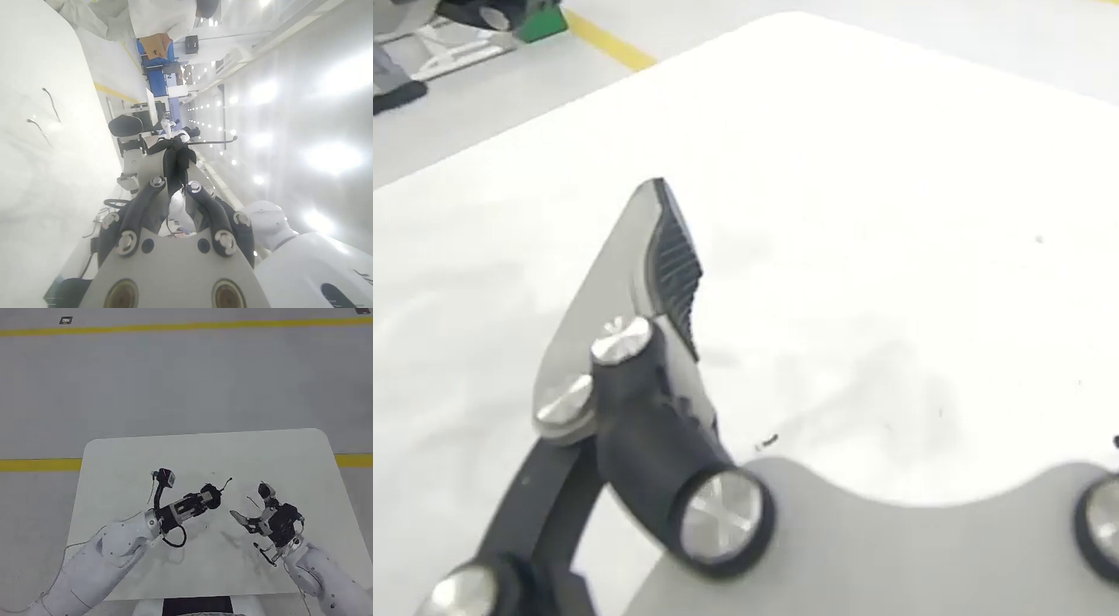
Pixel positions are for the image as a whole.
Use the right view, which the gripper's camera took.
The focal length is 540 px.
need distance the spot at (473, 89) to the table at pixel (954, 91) About 2495 mm
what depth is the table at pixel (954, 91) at About 460 mm
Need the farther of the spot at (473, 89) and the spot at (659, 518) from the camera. The spot at (473, 89)
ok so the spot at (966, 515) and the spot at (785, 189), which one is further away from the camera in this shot The spot at (785, 189)
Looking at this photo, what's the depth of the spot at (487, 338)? About 437 mm
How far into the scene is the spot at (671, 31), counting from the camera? About 2415 mm
